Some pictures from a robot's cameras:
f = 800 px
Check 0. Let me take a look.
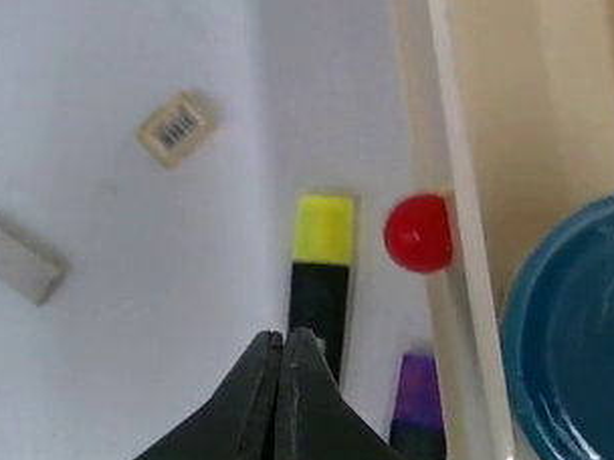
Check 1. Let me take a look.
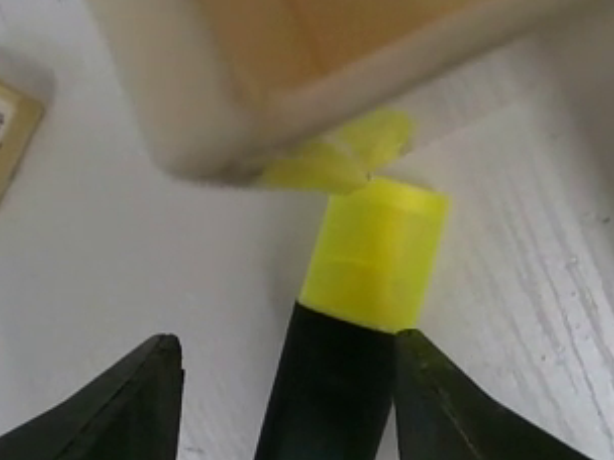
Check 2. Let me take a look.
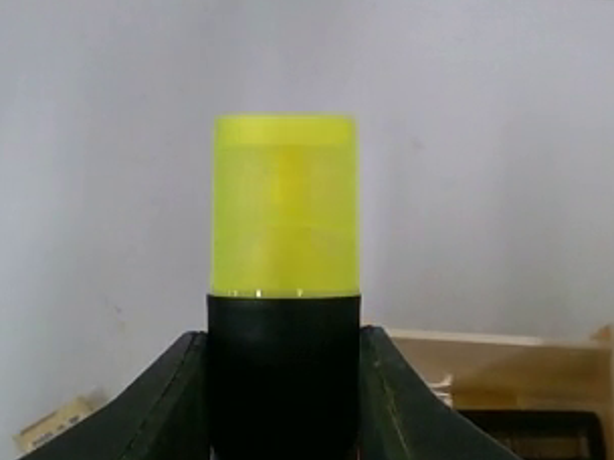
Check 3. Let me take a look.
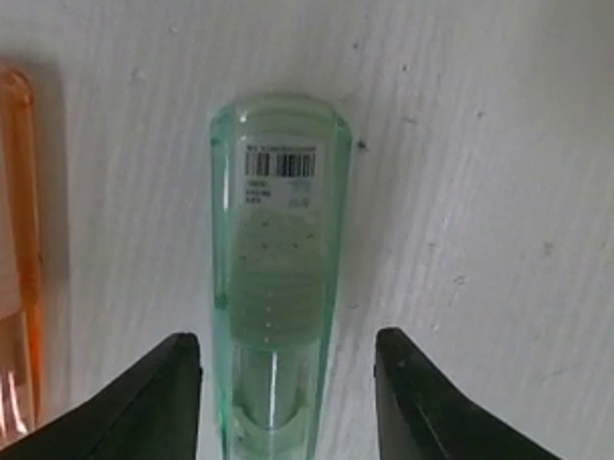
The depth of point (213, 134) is 155 millimetres.
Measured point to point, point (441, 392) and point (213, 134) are 71 millimetres apart.
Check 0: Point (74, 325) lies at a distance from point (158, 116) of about 110 millimetres.
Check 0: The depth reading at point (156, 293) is 388 millimetres.
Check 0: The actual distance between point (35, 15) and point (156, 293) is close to 161 millimetres.
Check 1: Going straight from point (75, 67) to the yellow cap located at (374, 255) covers 87 millimetres.
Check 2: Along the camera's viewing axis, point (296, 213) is 137 millimetres out.
